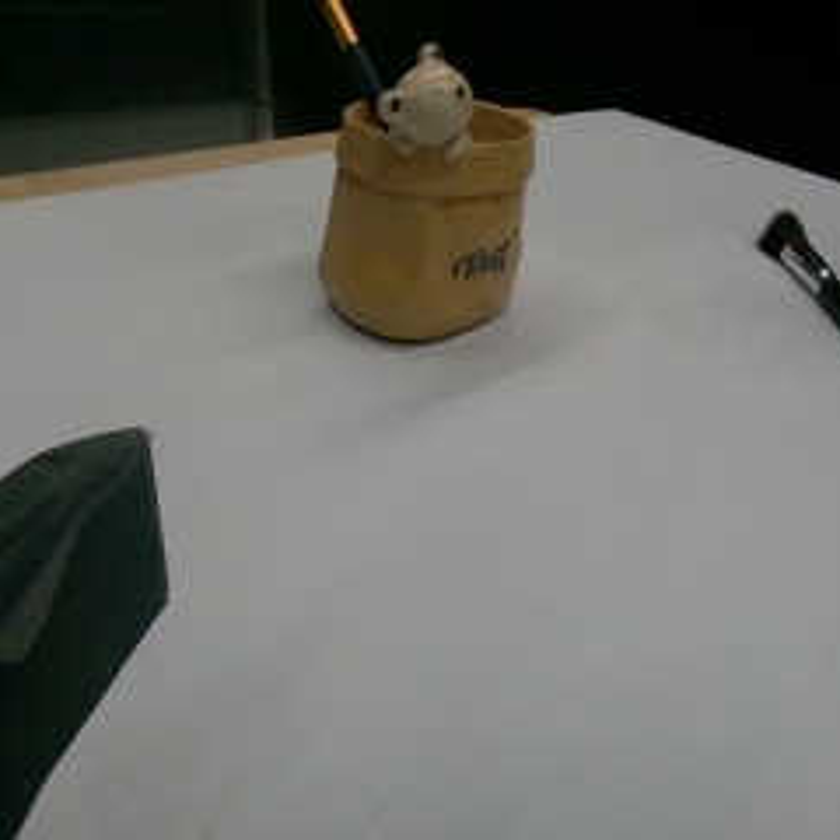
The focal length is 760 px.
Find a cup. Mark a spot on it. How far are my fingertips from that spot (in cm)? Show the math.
Where the fingertips would meet: pixel (524, 471), depth ≈ 11.4 cm
Cup: pixel (418, 239), depth ≈ 27.8 cm
Forward = object depth - fingertip depth = 27.8 - 11.4 = 16.4 cm
Right of the fingertips ≈ -2.5 cm
Down from the fingertips ≈ -7.4 cm
Straight-line distance = √(forward² + right² + down²) = √(16.4² + (-2.5)² + (-7.4)²) = 18.2 cm
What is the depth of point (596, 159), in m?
0.546
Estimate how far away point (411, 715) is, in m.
0.171
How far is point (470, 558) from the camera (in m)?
0.212
